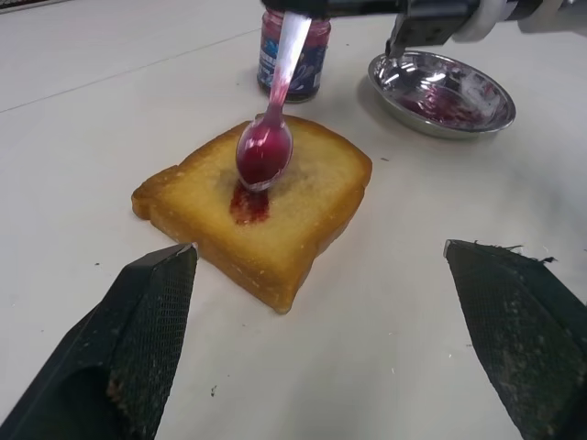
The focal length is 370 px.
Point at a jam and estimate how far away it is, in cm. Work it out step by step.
Position in the image: (249, 206)
Opposite edges: (230, 203), (268, 203)
Size in the image = 268 − 230 = 38 px
Physical size ≈ 2.2 cm
Distance from the camera = focal length × physical size ÷ size in the image = 370 × 2.2 ÷ 38 = 21.4 cm
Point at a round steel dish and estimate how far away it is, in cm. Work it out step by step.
Position in the image: (435, 93)
Opposite edges: (368, 73), (512, 120)
Size in the image = √((512 − 368)² + (120 − 73)²) = 151 px
Physical size ≈ 13.3 cm
Distance from the camera = focal length × physical size ÷ size in the image = 370 × 13.3 ÷ 151 = 32.6 cm
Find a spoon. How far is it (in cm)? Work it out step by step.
Position in the image: (263, 148)
Opposite edges: (251, 189), (308, 18)
Size in the image = √((308 − 251)² + (189 − 18)²) = 180 px
Physical size ≈ 9.6 cm
Distance from the camera = focal length × physical size ÷ size in the image = 370 × 9.6 ÷ 180 = 19.7 cm
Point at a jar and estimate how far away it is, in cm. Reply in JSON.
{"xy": [304, 84], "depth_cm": 31.1}
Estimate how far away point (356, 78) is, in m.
0.366
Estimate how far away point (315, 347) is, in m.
0.183
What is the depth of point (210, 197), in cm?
21.2
